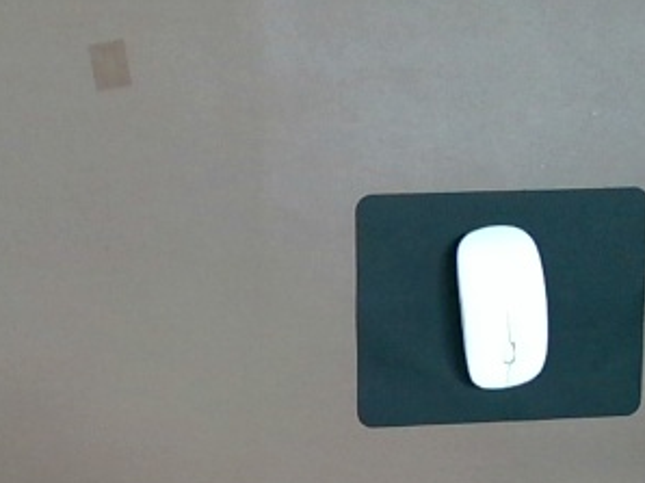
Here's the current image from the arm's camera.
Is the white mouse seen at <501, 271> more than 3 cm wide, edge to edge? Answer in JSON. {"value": true}
